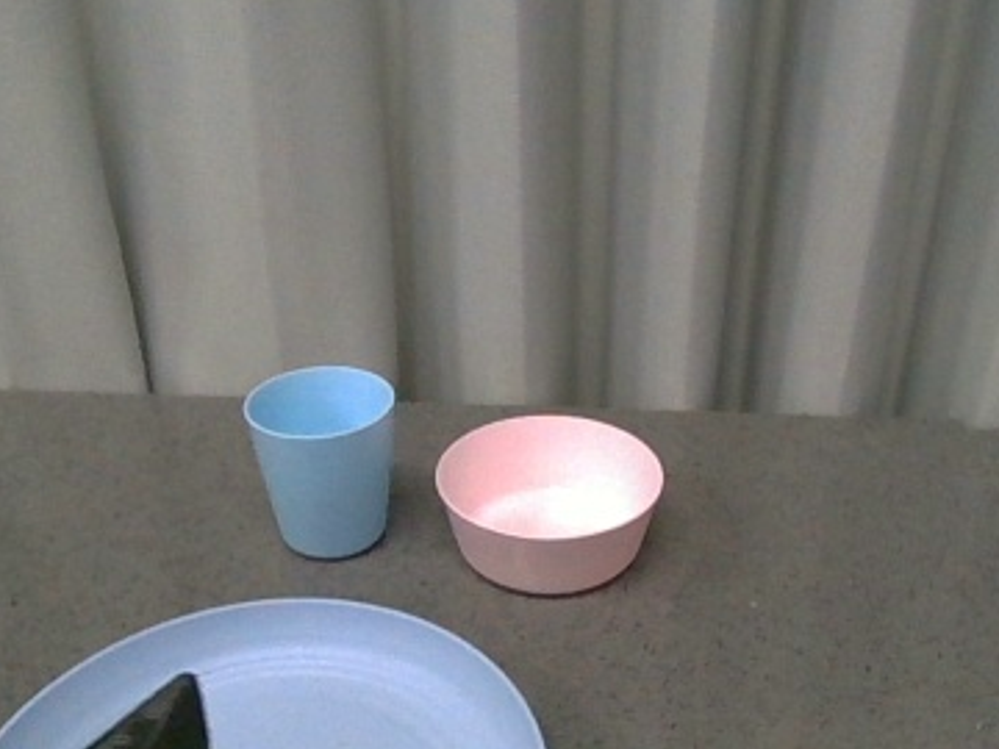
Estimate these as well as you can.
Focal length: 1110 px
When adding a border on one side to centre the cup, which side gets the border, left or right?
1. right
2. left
2. left
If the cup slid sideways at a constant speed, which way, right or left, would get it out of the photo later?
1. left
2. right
2. right
